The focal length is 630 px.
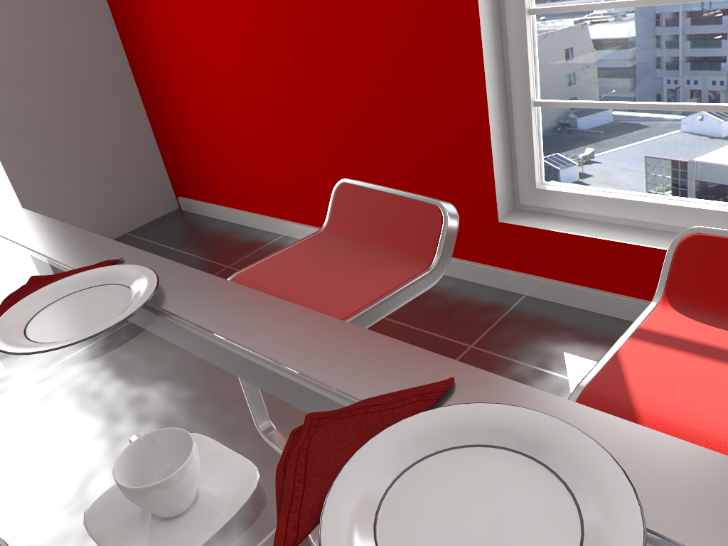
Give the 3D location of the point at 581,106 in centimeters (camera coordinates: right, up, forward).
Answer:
(74, 57, 214)

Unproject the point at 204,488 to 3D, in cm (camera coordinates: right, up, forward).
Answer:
(-13, -17, 50)

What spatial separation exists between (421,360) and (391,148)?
7.02 ft

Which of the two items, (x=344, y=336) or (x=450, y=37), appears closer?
(x=344, y=336)

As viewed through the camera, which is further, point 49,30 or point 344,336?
point 49,30

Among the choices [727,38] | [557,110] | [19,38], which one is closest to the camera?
[727,38]

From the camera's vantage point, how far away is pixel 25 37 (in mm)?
3365

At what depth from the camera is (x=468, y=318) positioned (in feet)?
8.03

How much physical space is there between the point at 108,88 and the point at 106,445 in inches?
143

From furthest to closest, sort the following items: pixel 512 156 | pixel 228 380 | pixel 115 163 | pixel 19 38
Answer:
pixel 115 163
pixel 19 38
pixel 512 156
pixel 228 380

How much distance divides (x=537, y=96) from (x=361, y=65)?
0.73 metres

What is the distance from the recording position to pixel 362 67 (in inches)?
101

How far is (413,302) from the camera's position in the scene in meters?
2.63

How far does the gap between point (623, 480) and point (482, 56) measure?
6.45 feet

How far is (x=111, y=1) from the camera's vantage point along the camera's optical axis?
3.59 metres

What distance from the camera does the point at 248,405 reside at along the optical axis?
60 centimetres

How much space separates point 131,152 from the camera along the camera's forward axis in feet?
12.9

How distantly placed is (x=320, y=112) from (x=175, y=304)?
2185 mm

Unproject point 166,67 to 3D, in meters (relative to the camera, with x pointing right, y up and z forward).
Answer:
(-1.11, 1.15, 3.54)

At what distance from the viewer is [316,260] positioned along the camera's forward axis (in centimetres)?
144

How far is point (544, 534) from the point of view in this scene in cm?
42

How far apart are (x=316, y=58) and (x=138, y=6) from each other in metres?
1.37
